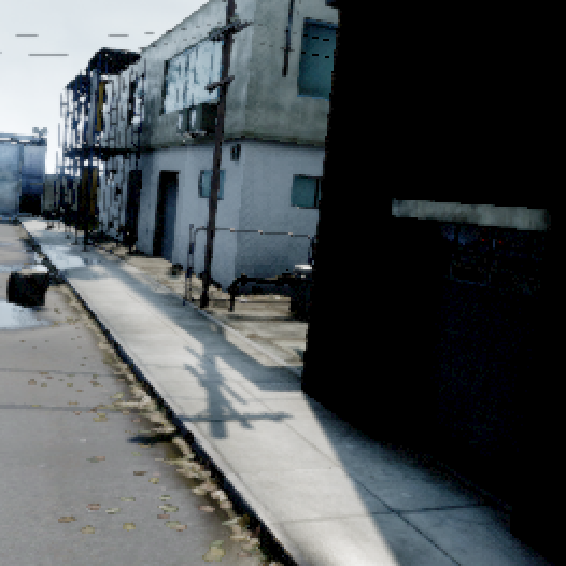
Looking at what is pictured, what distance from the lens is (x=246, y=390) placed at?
37.1ft

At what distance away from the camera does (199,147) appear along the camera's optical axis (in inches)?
990

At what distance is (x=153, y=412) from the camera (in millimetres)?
10271

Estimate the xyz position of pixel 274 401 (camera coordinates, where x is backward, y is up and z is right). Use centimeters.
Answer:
(-1089, -181, -18)

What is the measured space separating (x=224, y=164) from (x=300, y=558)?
17531mm

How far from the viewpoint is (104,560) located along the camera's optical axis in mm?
6194

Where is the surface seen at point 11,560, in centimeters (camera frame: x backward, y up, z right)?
(-600, -240, -238)

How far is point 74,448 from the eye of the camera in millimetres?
8600

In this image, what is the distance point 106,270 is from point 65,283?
3304mm

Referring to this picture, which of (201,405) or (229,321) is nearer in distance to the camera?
(201,405)

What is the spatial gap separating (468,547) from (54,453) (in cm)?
482

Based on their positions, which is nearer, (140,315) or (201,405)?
(201,405)

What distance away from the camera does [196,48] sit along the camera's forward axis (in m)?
26.0

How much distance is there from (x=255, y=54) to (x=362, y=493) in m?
15.6

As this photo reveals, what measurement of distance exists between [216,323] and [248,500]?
956 cm

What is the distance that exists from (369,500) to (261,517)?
1.34m

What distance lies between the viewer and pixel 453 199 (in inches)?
324

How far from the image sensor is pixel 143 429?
31.4 feet

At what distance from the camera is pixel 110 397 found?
35.3 feet

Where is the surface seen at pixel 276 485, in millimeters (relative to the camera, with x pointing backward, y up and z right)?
(-7762, -2205, -105)
